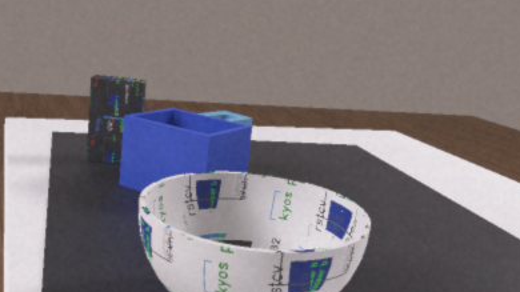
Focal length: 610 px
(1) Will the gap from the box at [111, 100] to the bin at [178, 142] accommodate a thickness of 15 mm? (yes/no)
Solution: yes
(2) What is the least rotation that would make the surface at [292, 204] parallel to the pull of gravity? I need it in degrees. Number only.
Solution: 11
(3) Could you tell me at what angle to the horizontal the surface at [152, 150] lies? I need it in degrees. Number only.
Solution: 90
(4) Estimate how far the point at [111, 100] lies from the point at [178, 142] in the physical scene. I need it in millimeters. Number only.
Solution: 126
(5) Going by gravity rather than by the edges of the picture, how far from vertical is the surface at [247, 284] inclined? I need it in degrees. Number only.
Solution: 14
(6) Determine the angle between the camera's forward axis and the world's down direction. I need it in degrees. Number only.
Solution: 77
